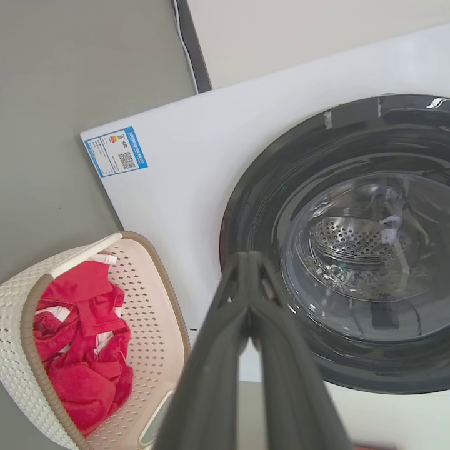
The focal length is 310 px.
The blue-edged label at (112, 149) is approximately 6.2 cm in width.
